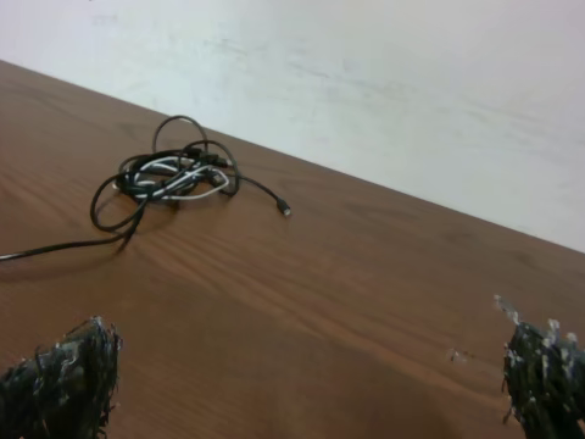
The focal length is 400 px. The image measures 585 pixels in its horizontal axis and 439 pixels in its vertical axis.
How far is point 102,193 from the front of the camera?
466 millimetres

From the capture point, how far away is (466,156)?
1.834 ft

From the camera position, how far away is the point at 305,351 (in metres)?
0.316

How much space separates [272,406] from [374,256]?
227mm

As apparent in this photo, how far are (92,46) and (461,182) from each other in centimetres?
69.4

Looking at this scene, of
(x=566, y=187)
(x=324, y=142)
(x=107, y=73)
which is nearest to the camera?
(x=566, y=187)

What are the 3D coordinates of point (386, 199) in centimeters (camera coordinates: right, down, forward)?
(14.0, -3.0, 58.4)

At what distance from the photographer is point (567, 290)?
45.8 centimetres

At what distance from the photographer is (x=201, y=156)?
539 millimetres

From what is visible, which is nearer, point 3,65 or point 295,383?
point 295,383

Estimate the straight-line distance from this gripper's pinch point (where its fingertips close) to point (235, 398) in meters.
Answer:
0.202

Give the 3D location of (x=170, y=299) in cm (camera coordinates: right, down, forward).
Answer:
(-10.4, 6.8, 34.0)

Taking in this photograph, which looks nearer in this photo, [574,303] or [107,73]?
[574,303]

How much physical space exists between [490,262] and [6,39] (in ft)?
3.248

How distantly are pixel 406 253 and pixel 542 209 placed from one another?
24.0cm

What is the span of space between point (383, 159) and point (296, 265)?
0.275m

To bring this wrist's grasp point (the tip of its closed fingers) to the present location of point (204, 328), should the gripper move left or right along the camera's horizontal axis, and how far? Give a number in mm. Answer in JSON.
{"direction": "left", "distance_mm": 73}

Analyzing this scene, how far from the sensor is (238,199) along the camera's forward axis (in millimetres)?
508

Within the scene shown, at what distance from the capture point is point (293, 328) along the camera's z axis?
33.6 cm

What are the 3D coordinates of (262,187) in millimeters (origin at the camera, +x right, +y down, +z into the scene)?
(-41, -44, 547)

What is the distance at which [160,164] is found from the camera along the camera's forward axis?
0.509 meters

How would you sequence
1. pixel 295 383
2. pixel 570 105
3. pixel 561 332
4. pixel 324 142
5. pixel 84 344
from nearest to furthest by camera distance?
pixel 84 344, pixel 295 383, pixel 561 332, pixel 570 105, pixel 324 142

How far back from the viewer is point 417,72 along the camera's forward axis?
1.767ft

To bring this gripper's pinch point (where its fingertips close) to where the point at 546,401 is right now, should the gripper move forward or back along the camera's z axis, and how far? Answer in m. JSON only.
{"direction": "back", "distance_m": 0.022}

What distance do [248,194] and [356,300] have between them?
8.59 inches

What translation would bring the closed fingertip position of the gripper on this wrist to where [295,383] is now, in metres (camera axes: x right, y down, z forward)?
(0.000, 0.086, 0.195)
